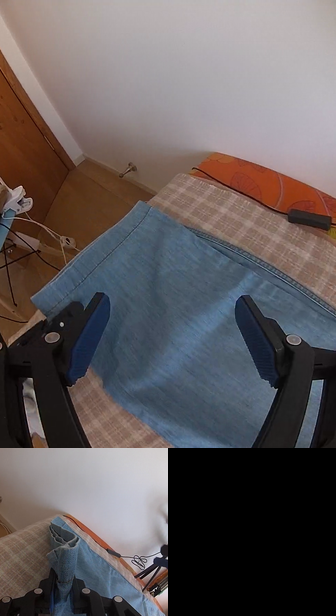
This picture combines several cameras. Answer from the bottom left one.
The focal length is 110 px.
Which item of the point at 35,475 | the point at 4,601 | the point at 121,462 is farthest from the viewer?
the point at 35,475

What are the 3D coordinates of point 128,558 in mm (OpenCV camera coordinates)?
(258, 141, 542)

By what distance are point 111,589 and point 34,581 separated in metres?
0.183

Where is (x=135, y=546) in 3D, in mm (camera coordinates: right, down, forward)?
(281, 67, 517)

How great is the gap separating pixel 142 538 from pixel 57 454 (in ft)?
1.993

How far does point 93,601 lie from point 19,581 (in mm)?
108

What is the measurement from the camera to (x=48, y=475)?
46.1 centimetres

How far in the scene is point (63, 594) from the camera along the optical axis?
0.263 ft

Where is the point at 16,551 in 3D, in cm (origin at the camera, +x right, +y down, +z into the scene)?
(-10.9, 3.1, 14.3)

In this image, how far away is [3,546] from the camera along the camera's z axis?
0.133 metres

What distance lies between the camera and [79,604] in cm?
6.1

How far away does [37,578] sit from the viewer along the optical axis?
0.134m

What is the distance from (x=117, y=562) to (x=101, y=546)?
0.314 feet

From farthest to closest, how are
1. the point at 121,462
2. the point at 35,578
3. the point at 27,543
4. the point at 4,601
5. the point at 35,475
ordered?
the point at 35,475
the point at 121,462
the point at 27,543
the point at 35,578
the point at 4,601

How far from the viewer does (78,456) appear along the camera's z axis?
413 millimetres

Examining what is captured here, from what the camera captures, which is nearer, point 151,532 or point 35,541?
point 35,541

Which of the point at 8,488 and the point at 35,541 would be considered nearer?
the point at 35,541

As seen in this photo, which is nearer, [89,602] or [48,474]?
[89,602]

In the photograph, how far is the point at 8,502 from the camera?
0.530 m

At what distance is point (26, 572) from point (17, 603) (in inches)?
3.55

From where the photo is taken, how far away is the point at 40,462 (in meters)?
0.440

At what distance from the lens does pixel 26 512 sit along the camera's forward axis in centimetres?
53.6

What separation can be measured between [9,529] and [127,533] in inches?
28.12
